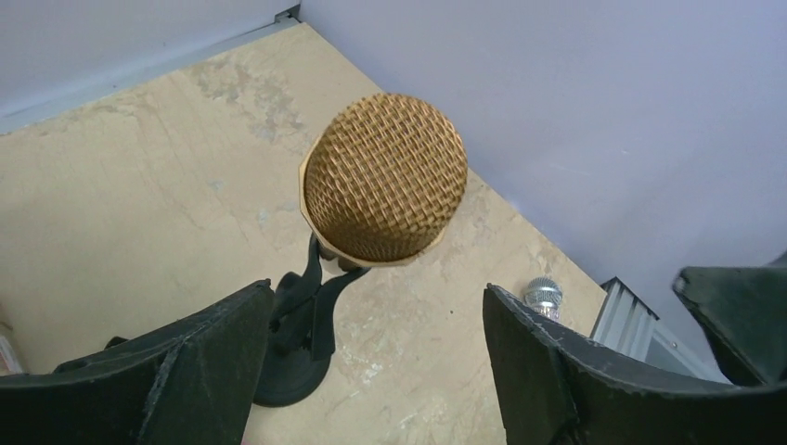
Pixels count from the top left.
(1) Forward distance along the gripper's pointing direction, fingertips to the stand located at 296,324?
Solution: 3.1 cm
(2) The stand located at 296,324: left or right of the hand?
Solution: Left
